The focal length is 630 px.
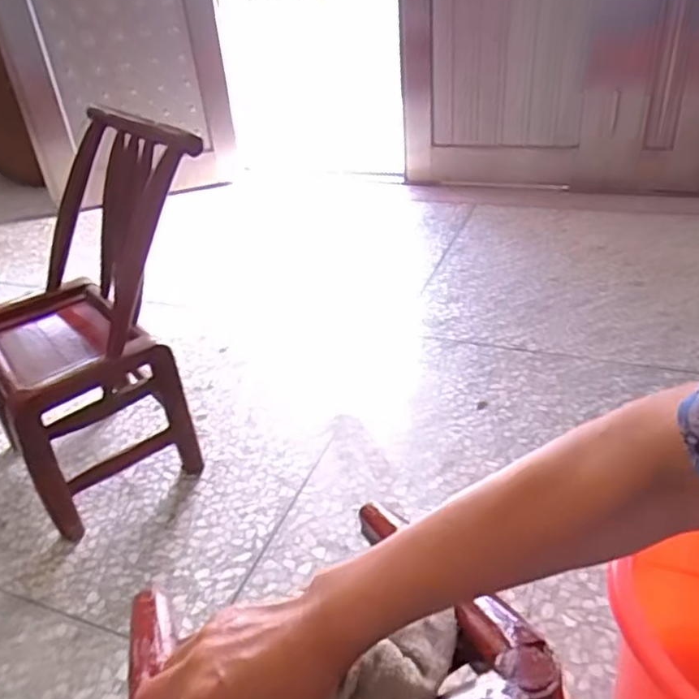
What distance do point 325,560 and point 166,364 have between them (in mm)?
435

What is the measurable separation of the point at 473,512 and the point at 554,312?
4.782 feet

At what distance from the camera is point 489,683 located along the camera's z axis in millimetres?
404

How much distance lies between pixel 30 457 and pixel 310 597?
84.7 cm

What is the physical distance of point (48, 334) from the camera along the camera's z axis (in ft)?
3.930

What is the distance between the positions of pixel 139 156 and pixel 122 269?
22.2cm

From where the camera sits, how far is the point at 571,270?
1.921 metres

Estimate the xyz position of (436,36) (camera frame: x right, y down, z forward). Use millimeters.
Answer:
(353, -1273, 2573)

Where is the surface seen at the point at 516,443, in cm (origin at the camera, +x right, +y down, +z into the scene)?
(33.3, 18.8, 127.0)

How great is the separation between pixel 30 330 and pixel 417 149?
2.000 metres

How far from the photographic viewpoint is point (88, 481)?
1156mm

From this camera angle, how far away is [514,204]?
8.018 ft

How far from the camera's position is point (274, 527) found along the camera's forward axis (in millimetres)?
1131

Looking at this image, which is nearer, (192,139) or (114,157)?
(192,139)

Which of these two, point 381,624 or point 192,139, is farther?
point 192,139

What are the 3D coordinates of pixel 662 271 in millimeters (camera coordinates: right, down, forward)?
(903, -225, 1846)

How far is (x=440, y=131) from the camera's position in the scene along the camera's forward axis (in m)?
2.678

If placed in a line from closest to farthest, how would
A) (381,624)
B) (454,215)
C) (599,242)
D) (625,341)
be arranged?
(381,624) < (625,341) < (599,242) < (454,215)

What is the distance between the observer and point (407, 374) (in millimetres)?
1542

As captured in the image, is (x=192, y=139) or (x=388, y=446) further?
(x=388, y=446)

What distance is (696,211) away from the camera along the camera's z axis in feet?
7.293

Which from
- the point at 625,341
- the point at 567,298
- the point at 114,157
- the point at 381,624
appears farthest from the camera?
the point at 567,298

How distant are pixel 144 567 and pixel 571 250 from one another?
1.613m
